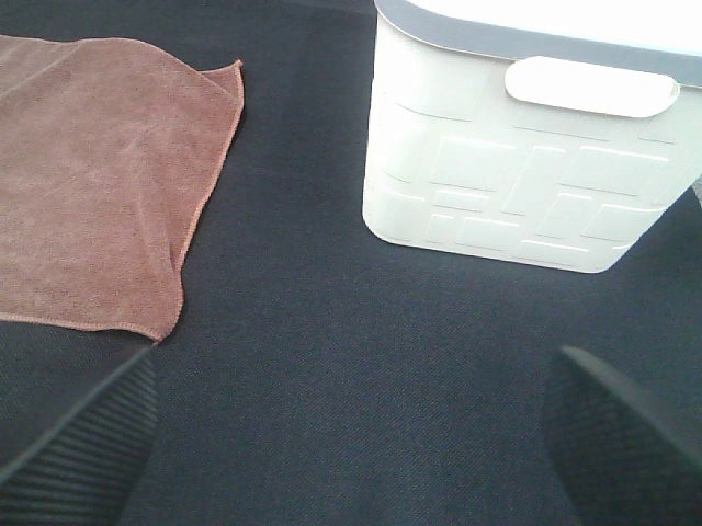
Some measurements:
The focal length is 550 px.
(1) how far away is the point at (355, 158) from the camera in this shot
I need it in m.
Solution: About 0.517 m.
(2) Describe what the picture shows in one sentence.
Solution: A pinkish-brown cloth and a white plastic container with a grey rim sit on a dark fabric surface, with two blurry ridged gripper fingers at the bottom corners.
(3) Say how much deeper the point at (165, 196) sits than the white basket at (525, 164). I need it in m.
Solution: About 0.113 m.
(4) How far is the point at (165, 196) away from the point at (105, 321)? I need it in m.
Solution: About 0.123 m.
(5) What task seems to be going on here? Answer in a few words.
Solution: Possibly putting a cloth in a bin
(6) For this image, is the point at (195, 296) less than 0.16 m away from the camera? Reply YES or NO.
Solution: NO.
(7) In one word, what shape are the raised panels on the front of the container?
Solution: Rectangular
